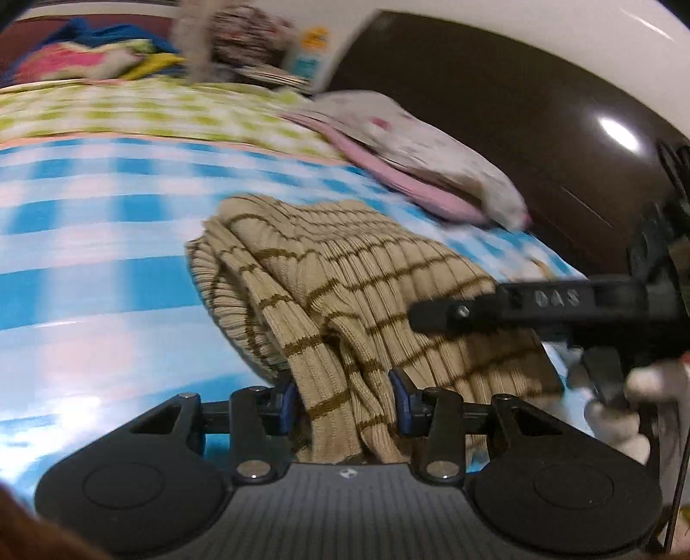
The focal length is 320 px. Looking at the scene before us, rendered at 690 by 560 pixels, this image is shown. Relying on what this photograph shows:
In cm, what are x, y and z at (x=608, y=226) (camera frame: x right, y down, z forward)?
(69.5, -19.4, 62.9)

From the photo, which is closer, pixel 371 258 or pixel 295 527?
pixel 295 527

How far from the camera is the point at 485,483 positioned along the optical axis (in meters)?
0.052

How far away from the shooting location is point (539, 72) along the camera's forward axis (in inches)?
26.72

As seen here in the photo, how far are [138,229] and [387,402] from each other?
23.2 cm

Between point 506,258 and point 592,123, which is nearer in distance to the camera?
point 506,258

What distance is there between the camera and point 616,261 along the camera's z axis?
62.1 cm

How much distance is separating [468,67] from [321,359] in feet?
3.771

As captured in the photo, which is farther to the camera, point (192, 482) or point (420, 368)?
point (420, 368)

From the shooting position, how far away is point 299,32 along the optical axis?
55.97 inches

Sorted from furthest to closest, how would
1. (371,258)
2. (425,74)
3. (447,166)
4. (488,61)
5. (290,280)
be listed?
(425,74) → (488,61) → (447,166) → (371,258) → (290,280)

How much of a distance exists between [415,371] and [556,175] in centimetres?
86.4

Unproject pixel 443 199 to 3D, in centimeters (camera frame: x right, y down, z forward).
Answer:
(17.6, -18.2, 55.0)

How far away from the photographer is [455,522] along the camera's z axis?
0.144 ft

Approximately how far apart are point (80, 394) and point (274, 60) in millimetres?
2074

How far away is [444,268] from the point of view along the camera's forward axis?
184mm

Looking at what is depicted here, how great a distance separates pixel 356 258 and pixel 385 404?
8.5 cm

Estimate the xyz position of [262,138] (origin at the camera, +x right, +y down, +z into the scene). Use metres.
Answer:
(-0.169, -0.322, 0.573)

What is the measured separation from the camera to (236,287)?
0.566ft

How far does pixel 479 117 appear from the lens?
2.727 ft

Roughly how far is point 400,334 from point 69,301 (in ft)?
0.657

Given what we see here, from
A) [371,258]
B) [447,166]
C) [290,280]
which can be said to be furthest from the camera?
[447,166]

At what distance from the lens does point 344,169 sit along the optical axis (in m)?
0.626
